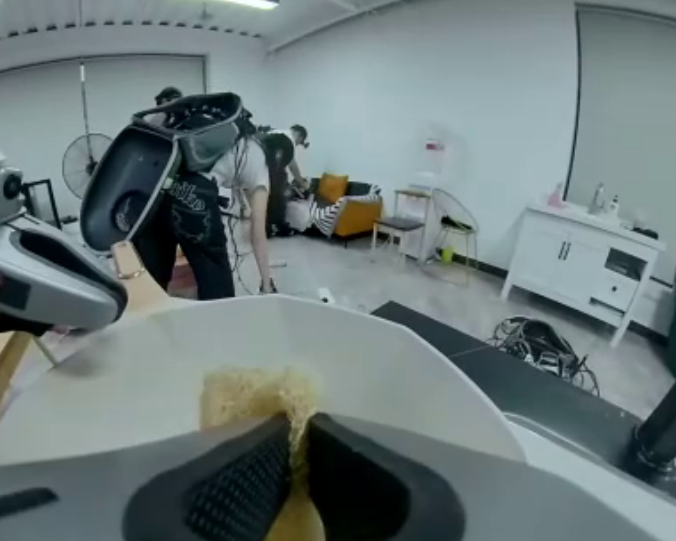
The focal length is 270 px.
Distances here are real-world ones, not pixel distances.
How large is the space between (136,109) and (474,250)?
4.523 m

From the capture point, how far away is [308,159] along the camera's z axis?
3.811 m

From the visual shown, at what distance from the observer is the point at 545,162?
78.17 inches

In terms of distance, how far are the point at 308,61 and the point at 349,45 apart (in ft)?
2.423

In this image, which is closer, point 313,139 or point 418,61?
point 418,61

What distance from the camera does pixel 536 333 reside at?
60.04 inches

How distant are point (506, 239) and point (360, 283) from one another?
57.96 inches

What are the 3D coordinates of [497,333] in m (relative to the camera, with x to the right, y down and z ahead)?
(1.050, 0.399, 1.632)

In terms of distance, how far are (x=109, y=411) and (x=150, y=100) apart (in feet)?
14.319

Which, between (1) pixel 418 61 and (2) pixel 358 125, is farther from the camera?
(2) pixel 358 125

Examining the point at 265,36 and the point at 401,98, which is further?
the point at 265,36

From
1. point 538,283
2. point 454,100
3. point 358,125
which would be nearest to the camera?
point 538,283

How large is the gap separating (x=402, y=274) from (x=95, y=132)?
4.133 metres

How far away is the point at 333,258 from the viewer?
2.756 m

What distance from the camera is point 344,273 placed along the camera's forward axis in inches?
96.94

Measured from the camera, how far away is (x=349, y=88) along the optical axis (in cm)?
302.3

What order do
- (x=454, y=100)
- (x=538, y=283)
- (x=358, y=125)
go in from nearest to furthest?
(x=538, y=283)
(x=454, y=100)
(x=358, y=125)

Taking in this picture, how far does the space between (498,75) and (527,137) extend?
2.033 feet

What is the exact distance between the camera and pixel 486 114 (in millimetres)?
2189

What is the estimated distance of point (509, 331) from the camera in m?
1.621

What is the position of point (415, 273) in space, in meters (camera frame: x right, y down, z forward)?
(0.721, 0.021, 2.490)

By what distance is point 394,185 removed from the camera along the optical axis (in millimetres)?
3052

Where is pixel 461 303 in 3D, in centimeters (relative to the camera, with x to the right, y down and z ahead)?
(96.3, 24.7, 201.7)
